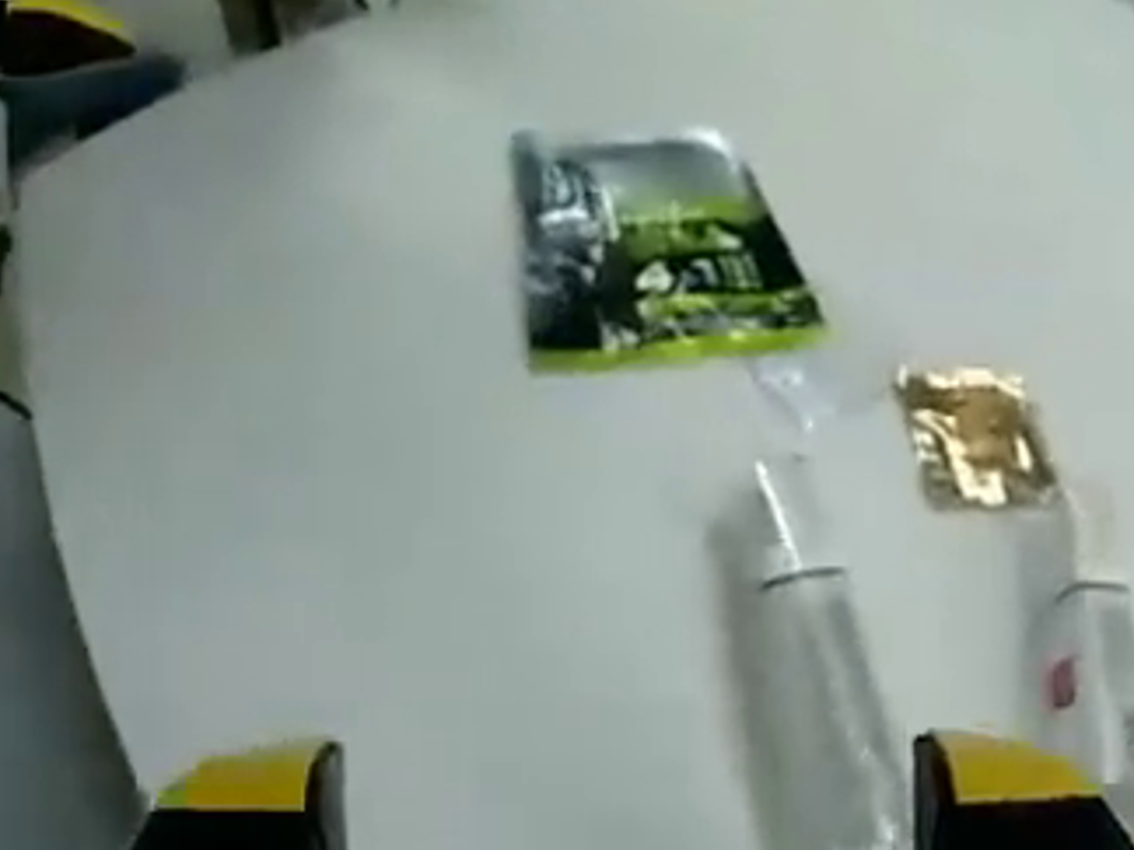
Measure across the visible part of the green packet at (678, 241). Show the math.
Actual size ≈ 11.3 cm
Opposite edges: (527, 254), (778, 233)
Size in the image = sqrt((778 - 527)^2 + (254 - 233)^2) = 252 px
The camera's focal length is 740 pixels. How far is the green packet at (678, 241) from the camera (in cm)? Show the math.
Distance = focal length * actual size / size in the image = 740 * 11.3 / 252 = 33.2 cm
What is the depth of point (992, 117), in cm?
42.9
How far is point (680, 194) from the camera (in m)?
0.340
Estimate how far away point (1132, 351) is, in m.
0.304
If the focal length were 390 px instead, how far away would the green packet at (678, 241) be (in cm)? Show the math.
Distance = focal length * actual size / size in the image = 390 * 11.3 / 252 = 17.5 cm
